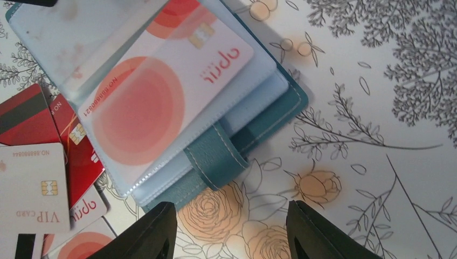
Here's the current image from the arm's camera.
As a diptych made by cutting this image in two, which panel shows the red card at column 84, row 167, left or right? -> left
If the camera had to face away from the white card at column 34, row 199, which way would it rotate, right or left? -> right
